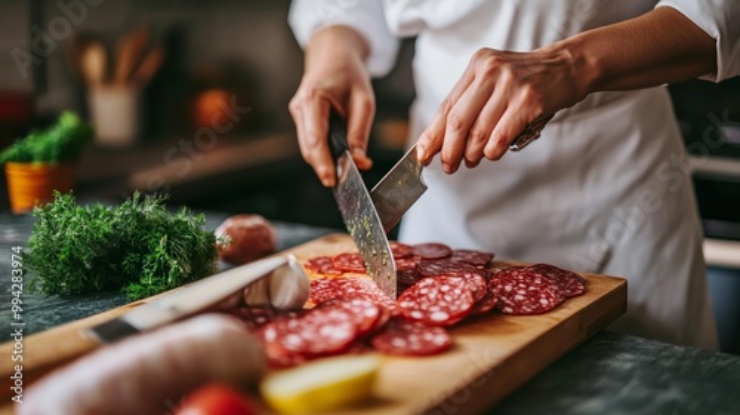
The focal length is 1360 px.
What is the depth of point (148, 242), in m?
1.570
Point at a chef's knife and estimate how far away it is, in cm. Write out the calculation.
Location: (188, 300)
Opposite edges: (92, 337), (293, 257)
Size in the image = sqrt((293 - 92)**2 + (337 - 257)**2) = 216 px
Actual size ~ 21.3 cm
Distance = focal length * actual size / size in the image = 1360 * 21.3 / 216 = 134.1 cm
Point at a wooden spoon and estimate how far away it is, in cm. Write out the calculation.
Location: (129, 55)
Opposite edges: (117, 83), (141, 27)
Size in the image = sqrt((141 - 117)**2 + (83 - 27)**2) = 61 px
Actual size ~ 11.9 cm
Distance = focal length * actual size / size in the image = 1360 * 11.9 / 61 = 265.3 cm
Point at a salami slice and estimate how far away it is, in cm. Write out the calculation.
Location: (311, 332)
Opposite edges: (261, 338), (355, 326)
Size in the image = sqrt((355 - 261)**2 + (338 - 326)**2) = 95 px
Actual size ~ 9.4 cm
Distance = focal length * actual size / size in the image = 1360 * 9.4 / 95 = 134.6 cm
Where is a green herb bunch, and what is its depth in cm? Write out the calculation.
Location: (117, 248)
Opposite edges: (30, 248), (216, 248)
Size in the image = 216 - 30 = 186 px
Actual size ~ 21.5 cm
Distance = focal length * actual size / size in the image = 1360 * 21.5 / 186 = 157.2 cm
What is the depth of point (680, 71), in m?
1.571
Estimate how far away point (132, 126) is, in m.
2.648
